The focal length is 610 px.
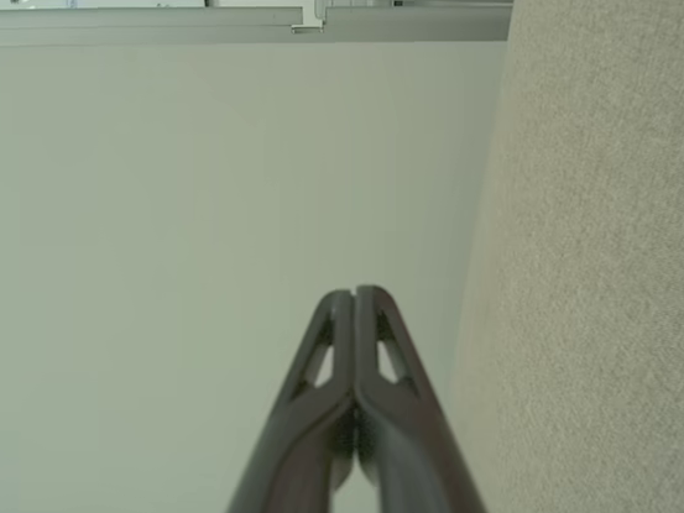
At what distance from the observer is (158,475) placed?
1015 millimetres

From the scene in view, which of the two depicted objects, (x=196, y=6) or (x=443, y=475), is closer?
(x=443, y=475)

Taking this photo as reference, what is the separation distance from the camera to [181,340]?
2.871 ft

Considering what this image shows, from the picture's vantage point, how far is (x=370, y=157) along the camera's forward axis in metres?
0.76

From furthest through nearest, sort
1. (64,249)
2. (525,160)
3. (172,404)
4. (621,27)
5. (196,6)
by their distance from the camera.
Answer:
(172,404) → (64,249) → (196,6) → (525,160) → (621,27)

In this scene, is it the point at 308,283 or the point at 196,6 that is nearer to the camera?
the point at 196,6

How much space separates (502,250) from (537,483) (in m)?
0.14

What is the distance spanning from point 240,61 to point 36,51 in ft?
0.73

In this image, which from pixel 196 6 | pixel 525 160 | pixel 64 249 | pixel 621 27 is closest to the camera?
pixel 621 27

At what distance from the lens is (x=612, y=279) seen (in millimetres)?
244

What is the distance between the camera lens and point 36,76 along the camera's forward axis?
0.67 m

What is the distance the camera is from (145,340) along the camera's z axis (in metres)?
0.87

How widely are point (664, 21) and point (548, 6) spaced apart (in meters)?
0.11

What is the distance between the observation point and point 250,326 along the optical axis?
0.88 meters

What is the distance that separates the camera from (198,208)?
2.538ft

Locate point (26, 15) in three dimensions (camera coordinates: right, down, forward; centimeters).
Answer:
(-33.2, -25.4, 62.8)

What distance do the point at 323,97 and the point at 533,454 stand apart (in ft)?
1.65

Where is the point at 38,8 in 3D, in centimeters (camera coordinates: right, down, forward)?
(-32.1, -26.4, 63.2)

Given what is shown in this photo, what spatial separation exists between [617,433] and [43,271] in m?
0.75

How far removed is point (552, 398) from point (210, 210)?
561mm

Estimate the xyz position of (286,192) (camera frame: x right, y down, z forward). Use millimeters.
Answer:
(-71, -82, 774)

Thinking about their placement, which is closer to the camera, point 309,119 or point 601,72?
point 601,72

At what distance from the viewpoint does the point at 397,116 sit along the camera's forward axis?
2.418 feet
